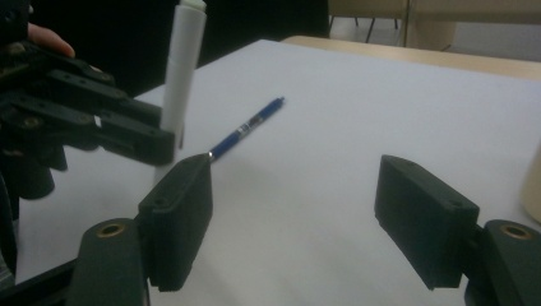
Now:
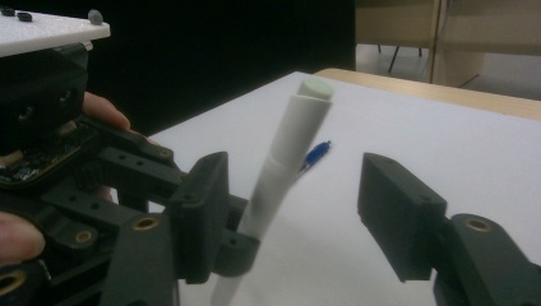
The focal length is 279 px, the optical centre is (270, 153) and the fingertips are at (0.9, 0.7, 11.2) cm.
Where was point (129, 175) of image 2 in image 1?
[73, 91]
